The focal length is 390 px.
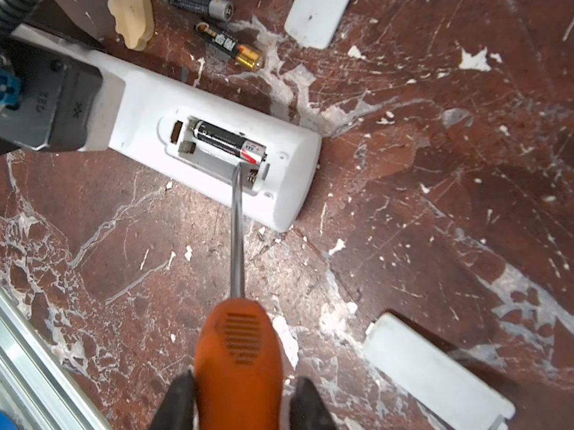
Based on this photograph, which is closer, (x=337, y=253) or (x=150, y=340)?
(x=337, y=253)

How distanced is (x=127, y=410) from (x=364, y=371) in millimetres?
173

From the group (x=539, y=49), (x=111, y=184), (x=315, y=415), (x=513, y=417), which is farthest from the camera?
(x=111, y=184)

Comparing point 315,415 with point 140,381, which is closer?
point 315,415

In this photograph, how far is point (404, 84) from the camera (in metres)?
0.18

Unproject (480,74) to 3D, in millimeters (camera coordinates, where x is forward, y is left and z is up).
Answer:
(172, -80, 56)

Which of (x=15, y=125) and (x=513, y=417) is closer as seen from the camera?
(x=15, y=125)

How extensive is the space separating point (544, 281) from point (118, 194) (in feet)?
0.76

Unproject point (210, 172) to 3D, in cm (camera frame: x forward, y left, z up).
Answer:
(19.5, 4.0, 2.1)

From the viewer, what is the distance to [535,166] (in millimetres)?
173

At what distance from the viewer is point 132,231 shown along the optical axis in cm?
25.1

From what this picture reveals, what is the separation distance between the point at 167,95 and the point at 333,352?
15.5cm

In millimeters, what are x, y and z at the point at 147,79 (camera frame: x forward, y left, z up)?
(204, 78, 70)

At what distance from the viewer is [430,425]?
20.7 centimetres

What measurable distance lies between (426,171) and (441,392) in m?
0.09

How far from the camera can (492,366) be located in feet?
0.63

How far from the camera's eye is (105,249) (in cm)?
26.2

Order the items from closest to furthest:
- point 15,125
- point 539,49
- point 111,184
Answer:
point 15,125 < point 539,49 < point 111,184

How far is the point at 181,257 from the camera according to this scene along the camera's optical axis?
240 mm

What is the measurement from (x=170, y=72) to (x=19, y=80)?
11.9 centimetres

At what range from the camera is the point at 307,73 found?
19.5 centimetres

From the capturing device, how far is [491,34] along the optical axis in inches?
6.62

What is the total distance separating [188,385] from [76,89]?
0.304ft
